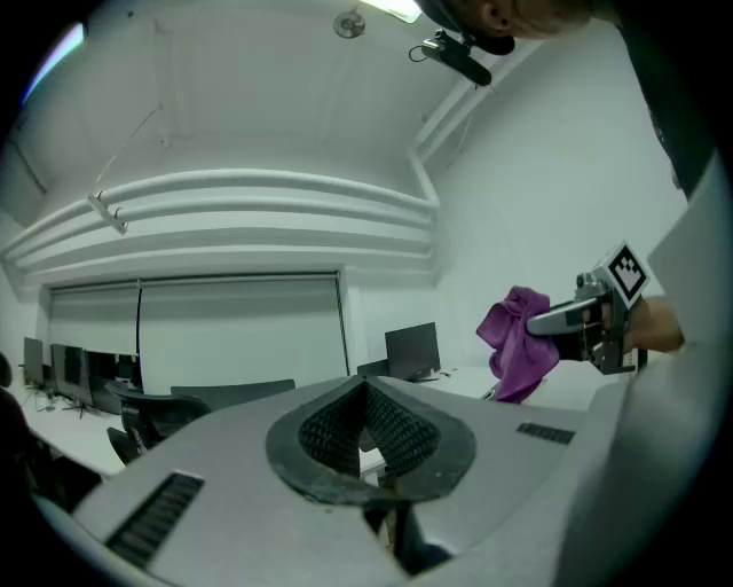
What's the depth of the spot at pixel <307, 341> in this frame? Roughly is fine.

About 1.3 metres.

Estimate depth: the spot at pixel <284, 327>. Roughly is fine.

I'd say 1.3 metres.

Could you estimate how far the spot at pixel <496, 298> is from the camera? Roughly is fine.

Depth: 1.3 metres.

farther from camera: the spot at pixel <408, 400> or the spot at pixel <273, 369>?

It's the spot at pixel <273, 369>.

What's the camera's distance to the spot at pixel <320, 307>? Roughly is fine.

Maybe 1.4 metres.

